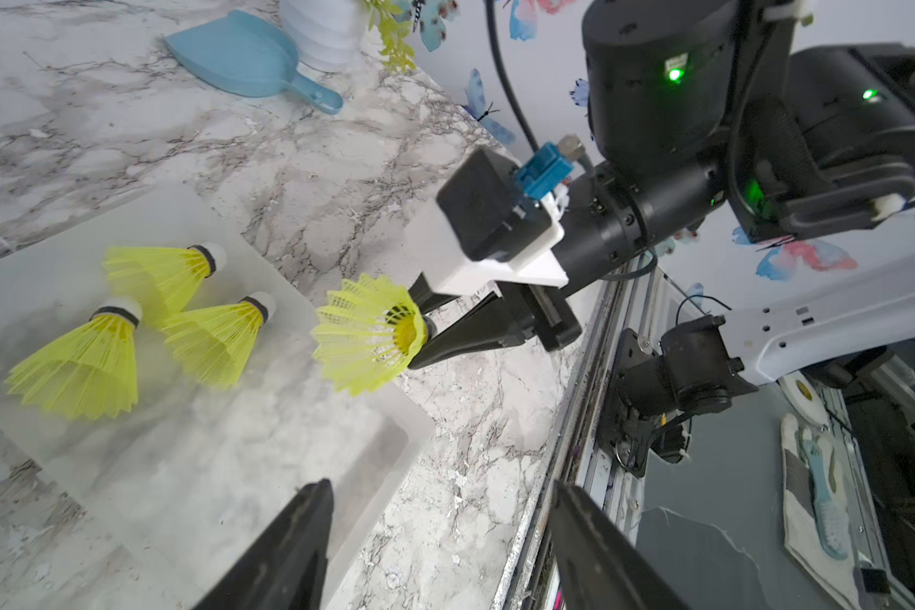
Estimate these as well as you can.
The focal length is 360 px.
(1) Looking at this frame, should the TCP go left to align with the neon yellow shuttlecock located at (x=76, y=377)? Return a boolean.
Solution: true
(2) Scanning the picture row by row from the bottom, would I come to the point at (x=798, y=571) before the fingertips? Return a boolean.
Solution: true
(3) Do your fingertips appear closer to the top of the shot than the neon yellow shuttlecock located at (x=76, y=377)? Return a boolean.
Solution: false
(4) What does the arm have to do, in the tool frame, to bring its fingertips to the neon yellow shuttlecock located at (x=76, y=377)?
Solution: 23.7 cm left, 6.5 cm down, 12.5 cm forward
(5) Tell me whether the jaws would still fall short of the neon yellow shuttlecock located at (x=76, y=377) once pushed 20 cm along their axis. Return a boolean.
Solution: false
